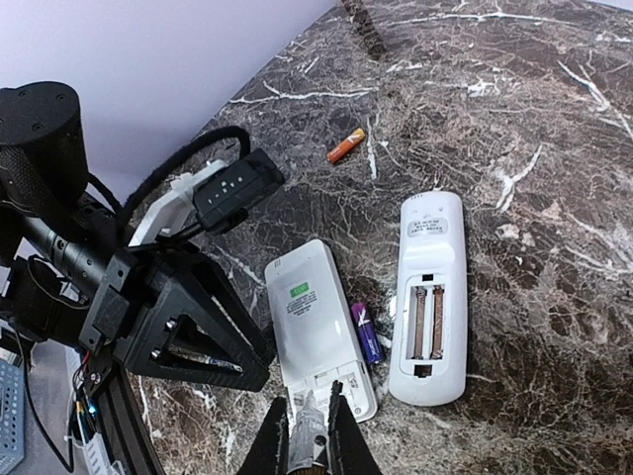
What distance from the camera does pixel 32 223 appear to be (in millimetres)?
177

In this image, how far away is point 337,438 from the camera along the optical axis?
0.224 ft

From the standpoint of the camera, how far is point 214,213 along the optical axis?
0.181 meters

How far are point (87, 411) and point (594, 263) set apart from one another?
51.7 cm

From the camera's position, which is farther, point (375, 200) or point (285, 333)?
point (375, 200)

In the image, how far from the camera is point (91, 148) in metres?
0.467

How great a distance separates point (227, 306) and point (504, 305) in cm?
17.5

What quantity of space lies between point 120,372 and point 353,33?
22.13 inches

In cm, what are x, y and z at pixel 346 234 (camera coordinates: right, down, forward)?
(3.2, -0.3, 26.9)

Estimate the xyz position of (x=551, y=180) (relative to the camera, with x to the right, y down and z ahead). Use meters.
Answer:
(0.176, -0.041, 0.198)

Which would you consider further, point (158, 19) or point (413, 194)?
point (158, 19)

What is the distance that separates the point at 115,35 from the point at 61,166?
1.430ft

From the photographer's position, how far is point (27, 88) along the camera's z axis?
13.5 cm

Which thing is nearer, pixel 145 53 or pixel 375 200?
pixel 375 200

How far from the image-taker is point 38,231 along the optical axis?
177 millimetres

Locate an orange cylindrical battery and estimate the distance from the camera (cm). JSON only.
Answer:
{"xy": [345, 145], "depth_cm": 31.1}

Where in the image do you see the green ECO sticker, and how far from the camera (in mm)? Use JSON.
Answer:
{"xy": [299, 290], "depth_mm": 242}

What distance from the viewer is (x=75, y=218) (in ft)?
0.544

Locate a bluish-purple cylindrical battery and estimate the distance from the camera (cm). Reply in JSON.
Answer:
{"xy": [368, 332], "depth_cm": 20.7}

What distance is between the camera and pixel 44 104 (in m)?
0.134
